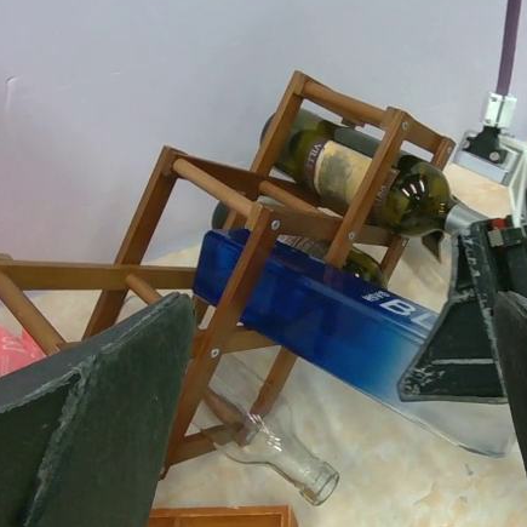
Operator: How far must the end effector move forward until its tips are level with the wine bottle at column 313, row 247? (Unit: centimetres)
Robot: about 20.6 centimetres
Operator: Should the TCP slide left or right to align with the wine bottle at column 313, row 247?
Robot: left
